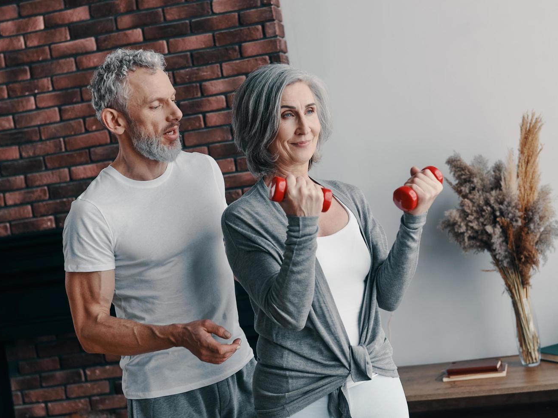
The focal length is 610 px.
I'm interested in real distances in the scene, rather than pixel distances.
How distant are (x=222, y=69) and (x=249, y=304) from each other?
1047 mm

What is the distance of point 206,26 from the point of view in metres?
2.69

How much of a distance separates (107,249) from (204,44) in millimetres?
1397

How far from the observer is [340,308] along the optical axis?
1.36 metres

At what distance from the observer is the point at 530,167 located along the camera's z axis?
95.1 inches

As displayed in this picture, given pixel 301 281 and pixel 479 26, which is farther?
pixel 479 26

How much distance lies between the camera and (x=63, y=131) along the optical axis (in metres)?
2.83

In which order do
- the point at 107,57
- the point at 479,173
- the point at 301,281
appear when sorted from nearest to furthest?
1. the point at 301,281
2. the point at 107,57
3. the point at 479,173

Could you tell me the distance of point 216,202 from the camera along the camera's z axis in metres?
1.74

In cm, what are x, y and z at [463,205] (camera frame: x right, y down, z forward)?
(76, -1, 250)

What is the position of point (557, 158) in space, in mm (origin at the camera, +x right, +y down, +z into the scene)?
(1180, -214, 2581)

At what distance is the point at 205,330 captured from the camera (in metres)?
1.37

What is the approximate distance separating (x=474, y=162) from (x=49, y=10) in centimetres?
204

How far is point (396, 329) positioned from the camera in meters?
2.78

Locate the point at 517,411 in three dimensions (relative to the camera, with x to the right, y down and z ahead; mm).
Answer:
(1011, 862, 2585)

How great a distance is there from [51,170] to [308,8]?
142 cm

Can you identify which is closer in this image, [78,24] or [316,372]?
[316,372]

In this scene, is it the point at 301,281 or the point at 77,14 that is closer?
the point at 301,281

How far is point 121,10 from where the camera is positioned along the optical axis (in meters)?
2.75

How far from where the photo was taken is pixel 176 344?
1442 millimetres

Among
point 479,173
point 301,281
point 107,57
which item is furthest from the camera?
point 479,173

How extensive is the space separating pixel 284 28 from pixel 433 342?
1584mm

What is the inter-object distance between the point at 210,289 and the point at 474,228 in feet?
4.18
